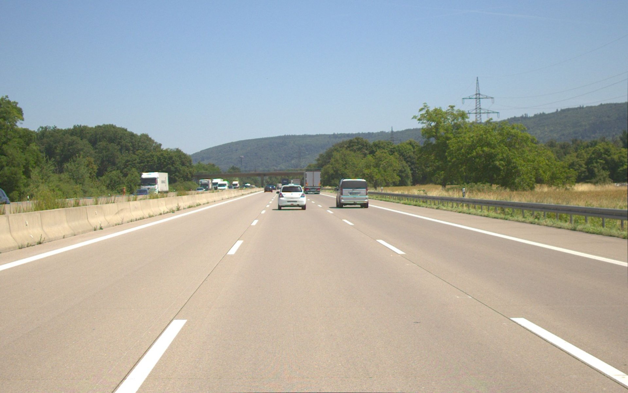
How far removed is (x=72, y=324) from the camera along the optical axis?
12.2m

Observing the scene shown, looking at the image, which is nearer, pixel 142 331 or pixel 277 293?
pixel 142 331

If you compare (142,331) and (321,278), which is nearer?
(142,331)

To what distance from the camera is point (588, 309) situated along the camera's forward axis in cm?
1362

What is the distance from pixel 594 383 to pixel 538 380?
422 mm

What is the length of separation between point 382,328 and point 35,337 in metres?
3.57

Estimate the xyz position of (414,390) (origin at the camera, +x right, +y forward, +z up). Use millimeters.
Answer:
(761, 8345, -1460)

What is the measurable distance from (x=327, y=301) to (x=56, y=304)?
349cm

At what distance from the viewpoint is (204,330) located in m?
11.8

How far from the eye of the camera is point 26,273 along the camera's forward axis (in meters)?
19.1

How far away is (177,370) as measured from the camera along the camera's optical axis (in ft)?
30.4

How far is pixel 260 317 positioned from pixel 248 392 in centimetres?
470

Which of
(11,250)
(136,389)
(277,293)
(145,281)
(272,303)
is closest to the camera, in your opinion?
(136,389)

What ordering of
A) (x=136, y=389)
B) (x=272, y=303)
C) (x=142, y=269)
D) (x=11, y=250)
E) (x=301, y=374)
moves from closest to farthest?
(x=136, y=389), (x=301, y=374), (x=272, y=303), (x=142, y=269), (x=11, y=250)

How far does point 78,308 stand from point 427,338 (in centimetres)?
481

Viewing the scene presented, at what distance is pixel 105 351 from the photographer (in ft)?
33.4

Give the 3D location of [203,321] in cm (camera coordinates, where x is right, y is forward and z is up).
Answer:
(-121, 1248, -142)

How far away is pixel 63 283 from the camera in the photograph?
1726cm

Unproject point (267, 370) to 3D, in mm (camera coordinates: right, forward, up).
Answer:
(-366, 9271, -1463)

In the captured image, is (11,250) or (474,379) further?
(11,250)

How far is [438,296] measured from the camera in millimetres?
15095

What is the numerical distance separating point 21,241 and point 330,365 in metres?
17.9

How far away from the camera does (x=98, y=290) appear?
16125 mm
